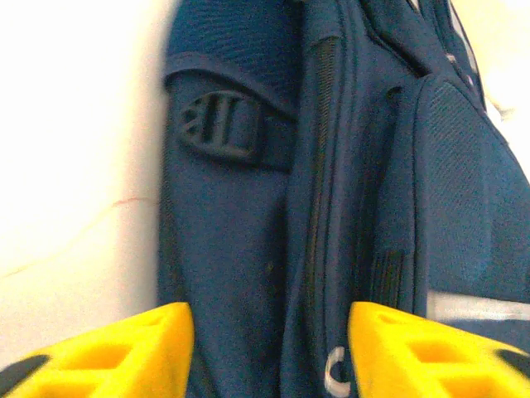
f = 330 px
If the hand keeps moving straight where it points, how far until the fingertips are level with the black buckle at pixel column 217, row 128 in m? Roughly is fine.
0.09
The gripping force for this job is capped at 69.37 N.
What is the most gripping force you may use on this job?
The most gripping force I may use is 69.37 N.
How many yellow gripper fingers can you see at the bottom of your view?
I can see two yellow gripper fingers.
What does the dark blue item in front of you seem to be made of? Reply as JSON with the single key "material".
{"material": "fabric"}
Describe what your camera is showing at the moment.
A dark blue fabric item, which looks like a bag, with a strap, a buckle and zips, lies on a pale surface beyond two yellow gripper fingers.
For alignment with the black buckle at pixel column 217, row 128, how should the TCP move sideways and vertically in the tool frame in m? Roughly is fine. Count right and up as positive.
[-0.03, 0.03]
